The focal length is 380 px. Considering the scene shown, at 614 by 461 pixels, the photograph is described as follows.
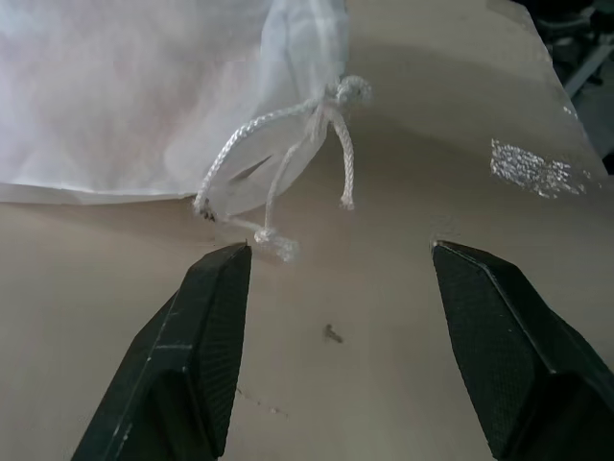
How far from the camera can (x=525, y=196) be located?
8.56 inches

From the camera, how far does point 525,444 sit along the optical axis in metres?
0.06

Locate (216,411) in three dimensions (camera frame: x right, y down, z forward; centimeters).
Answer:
(-1.6, 3.2, 6.7)

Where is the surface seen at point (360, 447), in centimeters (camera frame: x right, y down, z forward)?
(1.5, 6.1, 10.6)

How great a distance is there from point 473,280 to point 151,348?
0.06 meters

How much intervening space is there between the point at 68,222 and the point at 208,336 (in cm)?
10.6

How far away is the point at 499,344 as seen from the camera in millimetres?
69

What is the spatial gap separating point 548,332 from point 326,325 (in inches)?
3.10

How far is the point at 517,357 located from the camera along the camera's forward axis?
0.06 m

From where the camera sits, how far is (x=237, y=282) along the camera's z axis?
0.08 metres

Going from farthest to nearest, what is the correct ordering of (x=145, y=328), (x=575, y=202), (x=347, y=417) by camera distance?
(x=575, y=202)
(x=347, y=417)
(x=145, y=328)

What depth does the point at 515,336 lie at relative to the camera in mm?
64

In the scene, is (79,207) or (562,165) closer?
(79,207)

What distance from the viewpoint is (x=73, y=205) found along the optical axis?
0.14m

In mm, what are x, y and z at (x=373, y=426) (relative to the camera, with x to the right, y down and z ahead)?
(20, 57, 110)

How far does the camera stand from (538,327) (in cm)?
6.3

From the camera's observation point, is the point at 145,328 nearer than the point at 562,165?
Yes

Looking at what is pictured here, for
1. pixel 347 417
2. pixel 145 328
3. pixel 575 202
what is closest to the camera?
pixel 145 328

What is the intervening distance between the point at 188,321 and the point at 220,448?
2.5 centimetres

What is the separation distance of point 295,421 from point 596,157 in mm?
278

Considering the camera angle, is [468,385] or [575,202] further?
[575,202]

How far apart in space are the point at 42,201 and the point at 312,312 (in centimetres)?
11.0

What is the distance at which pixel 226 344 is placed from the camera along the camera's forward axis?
0.241 feet
